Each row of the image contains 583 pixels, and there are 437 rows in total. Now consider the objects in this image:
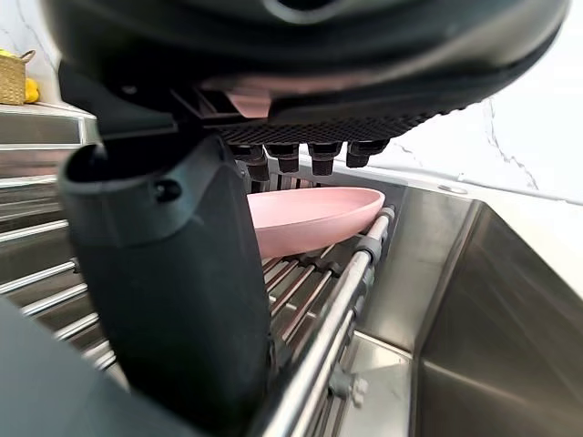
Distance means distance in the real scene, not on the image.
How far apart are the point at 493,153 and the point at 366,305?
27.9 centimetres

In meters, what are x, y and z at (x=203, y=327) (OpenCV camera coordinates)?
(-0.019, 0.021, 0.056)

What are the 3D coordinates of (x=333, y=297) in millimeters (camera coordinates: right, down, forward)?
(16, 32, 120)

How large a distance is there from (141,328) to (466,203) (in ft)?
0.98

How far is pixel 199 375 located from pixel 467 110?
0.46 meters

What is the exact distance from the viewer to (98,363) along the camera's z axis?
0.494 feet

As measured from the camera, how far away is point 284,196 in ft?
1.06

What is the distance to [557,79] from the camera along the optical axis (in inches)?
13.45

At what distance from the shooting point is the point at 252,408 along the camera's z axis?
0.225 feet

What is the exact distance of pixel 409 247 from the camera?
0.30m

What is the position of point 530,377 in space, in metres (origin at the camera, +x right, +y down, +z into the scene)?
(0.105, 0.069, 0.122)

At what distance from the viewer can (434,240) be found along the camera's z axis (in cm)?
29.2

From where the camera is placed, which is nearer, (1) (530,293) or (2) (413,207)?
(1) (530,293)

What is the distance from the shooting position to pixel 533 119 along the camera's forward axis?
1.180 ft

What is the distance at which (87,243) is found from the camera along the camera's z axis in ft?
0.16

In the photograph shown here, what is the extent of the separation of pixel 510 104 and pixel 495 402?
1.259 feet

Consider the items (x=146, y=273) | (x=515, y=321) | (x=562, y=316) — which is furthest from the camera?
(x=515, y=321)

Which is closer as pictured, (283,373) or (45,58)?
(283,373)

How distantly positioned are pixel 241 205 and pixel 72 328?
0.624 feet

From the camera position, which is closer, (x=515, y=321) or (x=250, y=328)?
(x=250, y=328)

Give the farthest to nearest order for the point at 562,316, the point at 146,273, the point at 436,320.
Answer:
the point at 436,320
the point at 562,316
the point at 146,273

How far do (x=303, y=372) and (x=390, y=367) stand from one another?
0.28 metres

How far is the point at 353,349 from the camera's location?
332 millimetres
